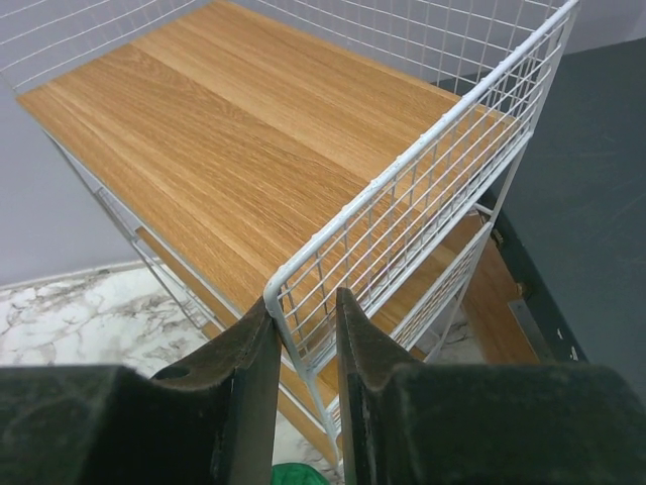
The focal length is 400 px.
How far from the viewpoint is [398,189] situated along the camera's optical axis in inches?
7.61

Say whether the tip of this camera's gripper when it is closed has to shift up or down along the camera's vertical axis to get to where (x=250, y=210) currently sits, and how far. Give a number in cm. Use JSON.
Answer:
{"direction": "up", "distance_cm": 3.7}

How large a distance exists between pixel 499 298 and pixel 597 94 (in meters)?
0.32

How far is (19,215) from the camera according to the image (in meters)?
0.59

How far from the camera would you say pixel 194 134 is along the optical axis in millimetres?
249

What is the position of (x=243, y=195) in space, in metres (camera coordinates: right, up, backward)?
(-0.044, 0.027, -0.215)

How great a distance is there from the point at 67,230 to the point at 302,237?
60.0 centimetres

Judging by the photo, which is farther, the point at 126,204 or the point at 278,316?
the point at 126,204

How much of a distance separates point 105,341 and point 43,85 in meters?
0.45

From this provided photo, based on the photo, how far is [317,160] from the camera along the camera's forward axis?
8.93 inches

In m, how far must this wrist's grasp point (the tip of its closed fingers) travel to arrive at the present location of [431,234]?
0.09

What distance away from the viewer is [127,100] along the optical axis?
0.28 m

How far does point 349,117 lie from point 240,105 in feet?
0.24

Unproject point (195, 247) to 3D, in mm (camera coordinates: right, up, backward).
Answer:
(-65, -1, -196)

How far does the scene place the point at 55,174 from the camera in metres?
0.54

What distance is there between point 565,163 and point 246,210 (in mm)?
284

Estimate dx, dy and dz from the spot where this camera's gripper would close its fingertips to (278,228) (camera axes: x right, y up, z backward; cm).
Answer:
(-1.8, 2.8, -5.0)

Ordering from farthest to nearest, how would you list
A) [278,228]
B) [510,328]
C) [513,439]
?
[510,328], [278,228], [513,439]

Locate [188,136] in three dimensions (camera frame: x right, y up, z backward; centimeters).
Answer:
(-8.6, 6.7, -24.8)

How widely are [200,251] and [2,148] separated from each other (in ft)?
1.58

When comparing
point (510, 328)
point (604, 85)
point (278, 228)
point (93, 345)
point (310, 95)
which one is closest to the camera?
point (278, 228)

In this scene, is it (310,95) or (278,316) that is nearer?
(278,316)

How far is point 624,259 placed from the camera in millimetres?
280

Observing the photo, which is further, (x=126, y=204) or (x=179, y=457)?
(x=126, y=204)

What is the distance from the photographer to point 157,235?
20.5 centimetres

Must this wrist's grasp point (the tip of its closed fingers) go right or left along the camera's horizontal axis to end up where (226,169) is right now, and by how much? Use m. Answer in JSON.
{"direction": "left", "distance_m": 0.051}

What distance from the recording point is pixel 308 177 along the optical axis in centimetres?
22.0
